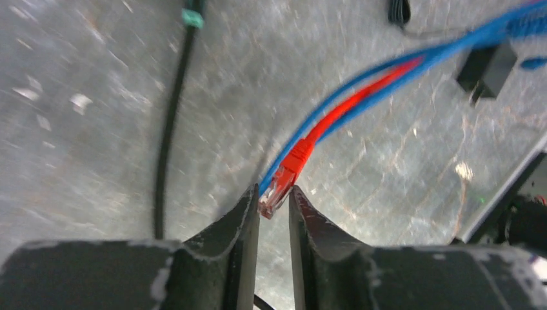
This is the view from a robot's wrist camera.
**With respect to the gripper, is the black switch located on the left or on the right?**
Right.

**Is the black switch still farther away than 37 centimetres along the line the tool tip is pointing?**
Nope.

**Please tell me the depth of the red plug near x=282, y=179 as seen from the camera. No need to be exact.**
Around 14 centimetres.

